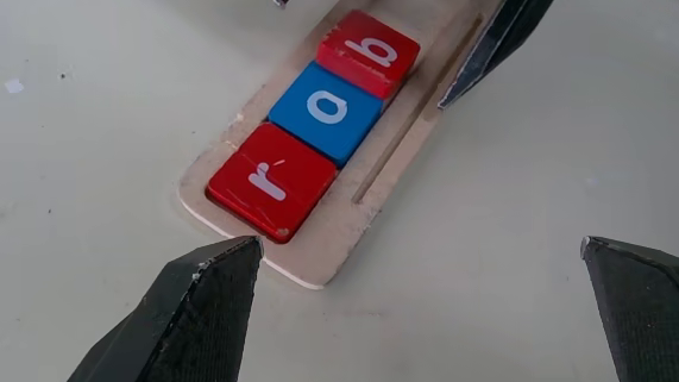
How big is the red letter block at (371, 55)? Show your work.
True span ≈ 3.1 cm
Edge pixels: (330, 32), (404, 74)
Apparent span = √((404 - 330)² + (74 - 32)²) = 85 px
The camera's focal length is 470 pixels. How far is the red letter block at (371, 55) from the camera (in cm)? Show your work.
Depth = focal length × true span / apparent span = 470 × 3.1 / 85 = 17.1 cm
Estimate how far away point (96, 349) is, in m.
0.064
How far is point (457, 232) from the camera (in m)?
0.166
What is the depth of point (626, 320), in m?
0.084
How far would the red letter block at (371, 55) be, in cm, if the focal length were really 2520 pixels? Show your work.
Depth = focal length × true span / apparent span = 2520 × 3.1 / 85 = 91.9 cm
